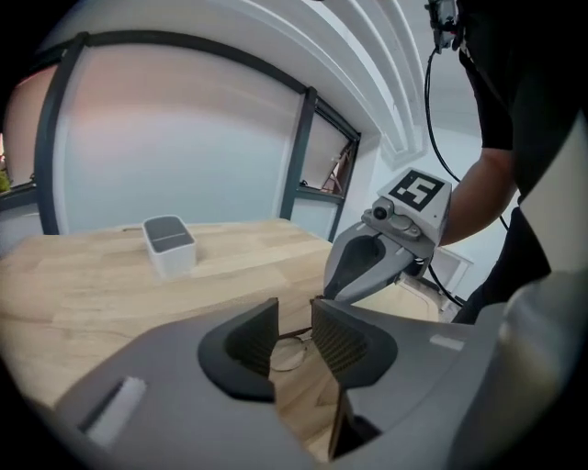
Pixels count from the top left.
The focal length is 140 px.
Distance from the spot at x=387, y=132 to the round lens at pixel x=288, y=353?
239.4 cm
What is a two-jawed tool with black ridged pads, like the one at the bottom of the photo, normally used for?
Gripping objects
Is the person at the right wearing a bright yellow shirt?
No, it is black.
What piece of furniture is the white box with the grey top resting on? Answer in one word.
Table
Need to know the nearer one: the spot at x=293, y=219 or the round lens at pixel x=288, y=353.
The round lens at pixel x=288, y=353
